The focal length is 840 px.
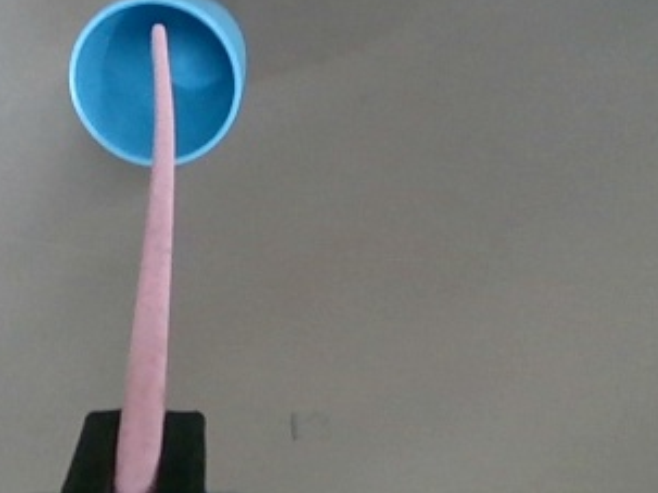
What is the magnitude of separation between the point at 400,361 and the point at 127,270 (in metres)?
0.18

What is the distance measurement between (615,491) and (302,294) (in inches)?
9.15

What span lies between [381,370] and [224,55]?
0.22 meters

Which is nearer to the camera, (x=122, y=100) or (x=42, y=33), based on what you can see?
(x=122, y=100)

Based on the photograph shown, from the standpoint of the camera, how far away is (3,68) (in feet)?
1.54

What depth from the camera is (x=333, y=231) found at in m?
0.51

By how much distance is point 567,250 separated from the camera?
0.51 m

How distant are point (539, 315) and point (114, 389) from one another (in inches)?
10.59

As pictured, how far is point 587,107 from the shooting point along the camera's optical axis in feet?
1.56

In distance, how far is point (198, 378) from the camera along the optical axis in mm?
548

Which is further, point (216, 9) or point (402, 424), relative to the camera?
point (402, 424)

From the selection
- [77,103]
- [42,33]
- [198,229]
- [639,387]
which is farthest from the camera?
[639,387]

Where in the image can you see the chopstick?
(153,281)

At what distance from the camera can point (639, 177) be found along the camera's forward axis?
0.49m

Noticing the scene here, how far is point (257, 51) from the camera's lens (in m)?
0.47

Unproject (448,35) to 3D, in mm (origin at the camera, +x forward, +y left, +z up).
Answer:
(462, -64, 115)

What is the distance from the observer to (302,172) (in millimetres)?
494

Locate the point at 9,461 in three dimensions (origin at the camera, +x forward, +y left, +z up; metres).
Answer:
(0.575, 0.221, -0.150)
